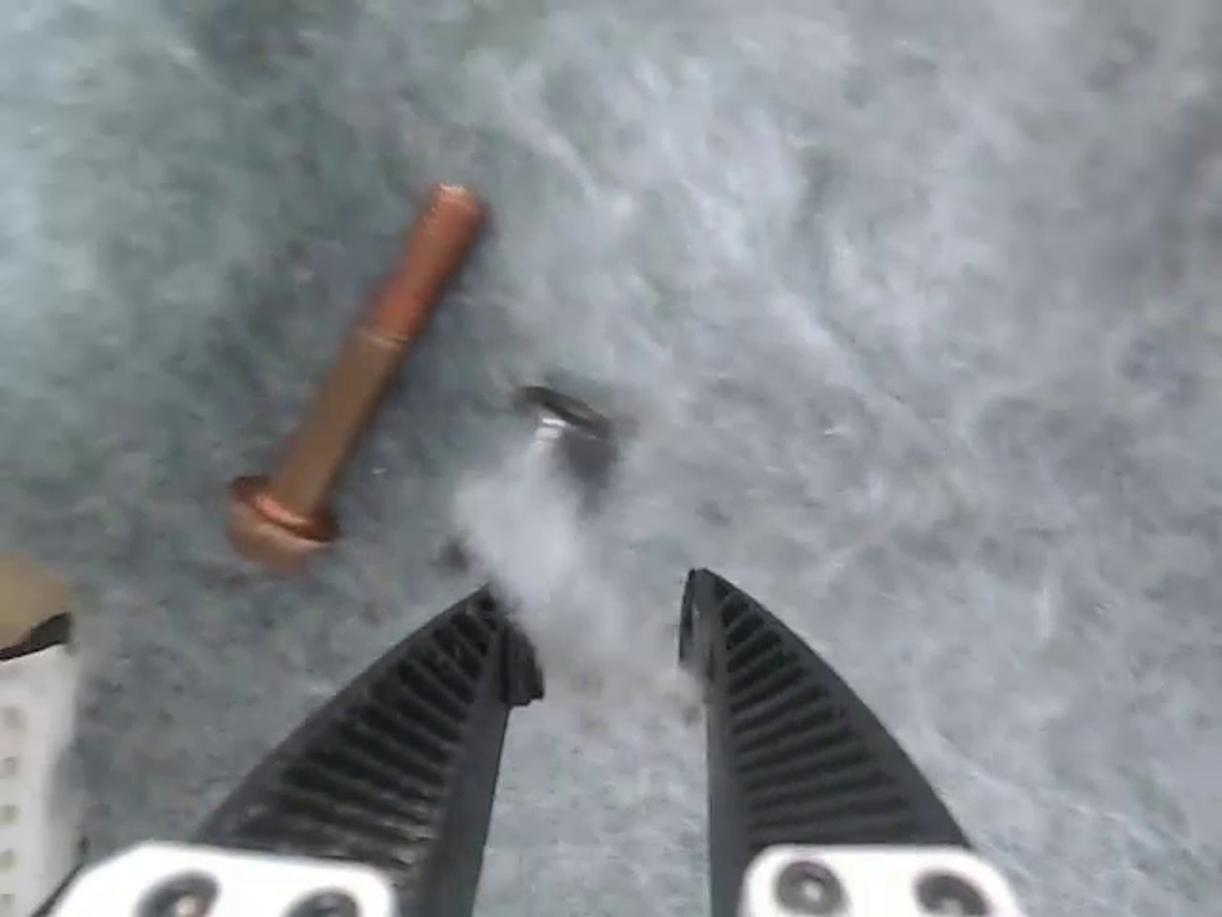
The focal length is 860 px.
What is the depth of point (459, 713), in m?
0.10
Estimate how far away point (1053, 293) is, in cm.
15.2
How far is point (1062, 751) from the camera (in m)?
0.17
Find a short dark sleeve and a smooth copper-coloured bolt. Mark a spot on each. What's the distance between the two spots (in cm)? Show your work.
Short dark sleeve: pixel (564, 425), depth ≈ 16.0 cm
Smooth copper-coloured bolt: pixel (354, 383), depth ≈ 15.1 cm
Offset in the image plane ≈ 3.7 cm
Depth offset = 16.0 − 15.1 = 0.9 cm
Total distance = √(offset in the image plane² + depth offset²) = √(3.7² + 0.9²) = 3.8 cm
